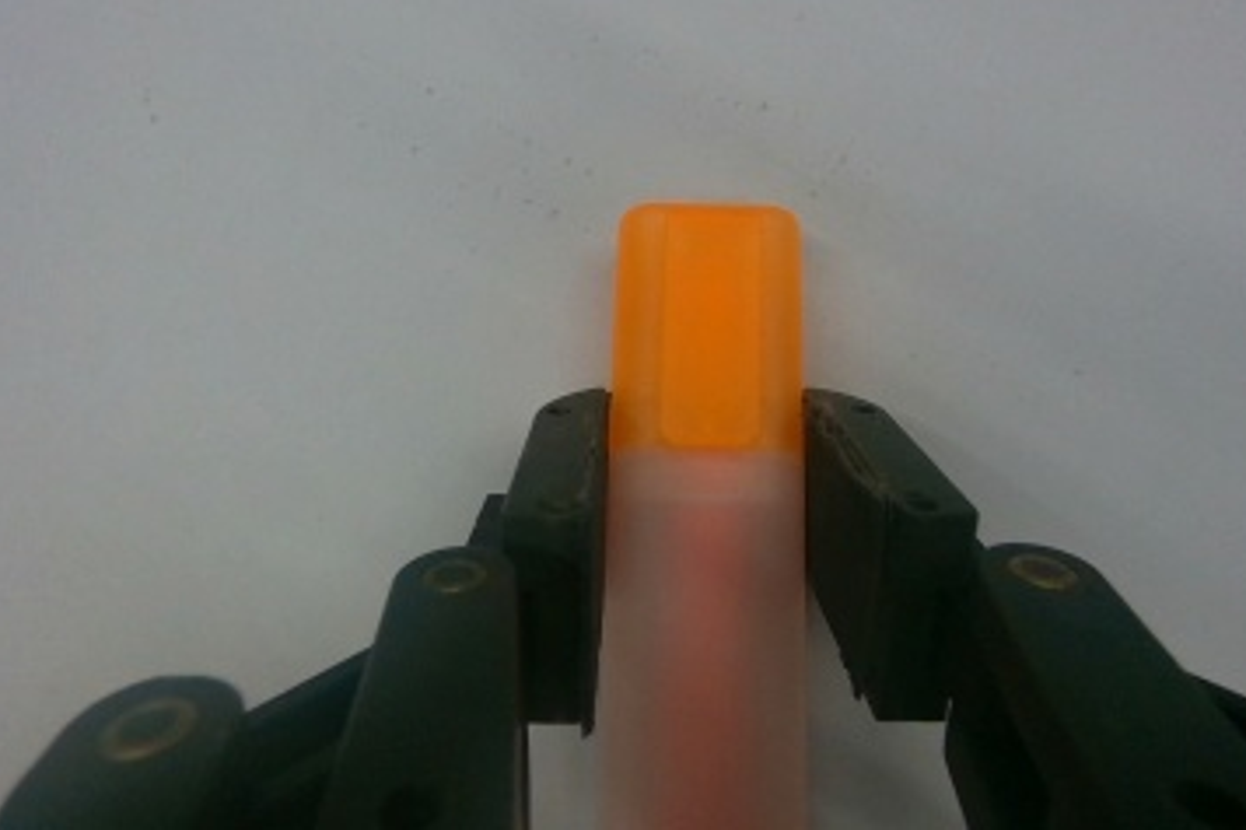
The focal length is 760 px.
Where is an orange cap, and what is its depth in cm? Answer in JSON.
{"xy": [705, 313], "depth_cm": 9.2}
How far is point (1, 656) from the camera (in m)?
0.110
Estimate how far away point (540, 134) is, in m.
0.125
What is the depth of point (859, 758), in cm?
9.8
